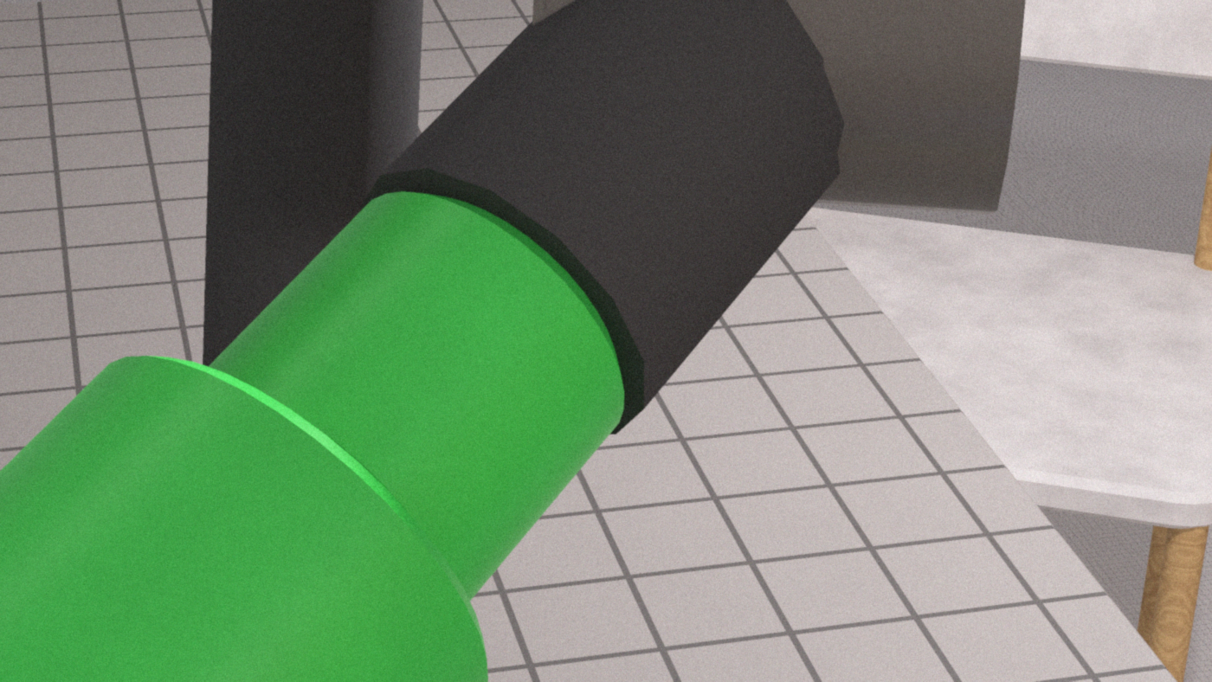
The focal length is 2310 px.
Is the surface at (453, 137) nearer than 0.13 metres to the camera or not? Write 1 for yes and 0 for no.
0
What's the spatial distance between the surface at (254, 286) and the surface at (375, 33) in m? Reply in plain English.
Straight-line distance, the surface at (254, 286) to the surface at (375, 33): 0.061 metres.
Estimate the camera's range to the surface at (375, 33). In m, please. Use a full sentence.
The image puts the surface at (375, 33) at a depth of 0.495 metres.
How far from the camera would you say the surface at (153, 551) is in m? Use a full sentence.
The surface at (153, 551) lies at roughly 0.247 metres from the camera.
